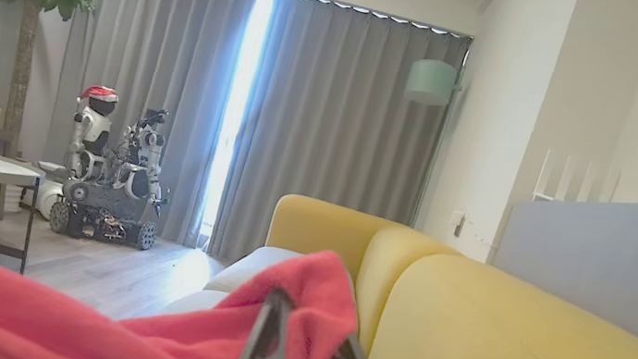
distance from camera to the spot at pixel <517, 223>?
Looks like 1.46 meters.

Let me know the depth of the spot at pixel <305, 54>.
Looks like 3.64 meters.

Give me the range from the camera to the spot at pixel <156, 90>.
It's roughly 3.67 meters from the lens.

Please tell me the depth of the spot at pixel <140, 18> as seen from the camera.
Roughly 3.73 meters from the viewpoint.

